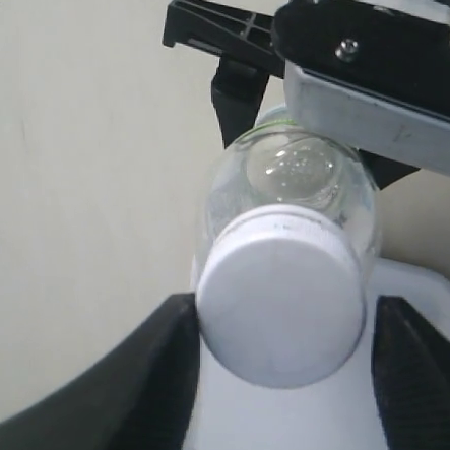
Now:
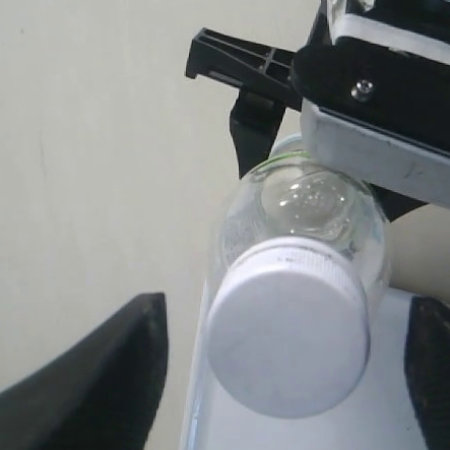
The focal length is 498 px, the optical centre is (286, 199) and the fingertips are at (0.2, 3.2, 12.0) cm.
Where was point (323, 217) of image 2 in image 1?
[311, 185]
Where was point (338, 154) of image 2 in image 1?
[324, 118]
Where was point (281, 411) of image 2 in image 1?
[276, 380]
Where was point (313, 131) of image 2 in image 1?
[297, 95]
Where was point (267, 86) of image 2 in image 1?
[249, 53]
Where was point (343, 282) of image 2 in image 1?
[338, 249]
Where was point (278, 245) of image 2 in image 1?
[269, 212]
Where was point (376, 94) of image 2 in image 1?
[361, 54]
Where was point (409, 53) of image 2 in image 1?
[395, 11]
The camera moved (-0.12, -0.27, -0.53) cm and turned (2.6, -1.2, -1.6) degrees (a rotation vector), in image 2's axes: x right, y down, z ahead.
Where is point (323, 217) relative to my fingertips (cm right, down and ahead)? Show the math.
In image 1: (311, 185)
Lens distortion: small
Corrected for the turn = (311, 185) rotated by (-2.6, 1.2, 1.6) degrees = (322, 208)
Parallax in y = 208 - 217 = -9 px, too small to triangulate
Depth ≈ 16.8 cm
Right of the camera = (x - centre x) × depth / focal length = (323 - 286) × 16.8 / 498 = 1.2 cm
Down from the camera = (y - centre y) × depth / focal length = (217 - 199) × 16.8 / 498 = 0.6 cm
Offset = (right, down, depth) - fingertips = (1.2, 0.6, 16.8) - (0.2, 3.2, 12.0) = (1.0, -2.6, 4.8) cm
Is that point where the fingertips would close? no
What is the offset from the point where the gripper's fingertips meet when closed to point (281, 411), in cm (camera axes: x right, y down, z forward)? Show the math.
In image 1: (276, 380)
Lens distortion: small
Corrected for the turn = (276, 380) rotated by (-2.6, 1.2, 1.6) degrees = (281, 406)
Parallax in y = 406 - 411 = -5 px, too small to triangulate
Depth ≈ 11.3 cm
Right of the camera = (x - centre x) × depth / focal length = (281 - 286) × 11.3 / 498 = -0.1 cm
Down from the camera = (y - centre y) × depth / focal length = (411 - 199) × 11.3 / 498 = 4.8 cm
Offset = (right, down, depth) - fingertips = (-0.1, 4.8, 11.3) - (0.2, 3.2, 12.0) = (-0.3, 1.6, -0.7) cm
Is that point where the fingertips would close? maybe
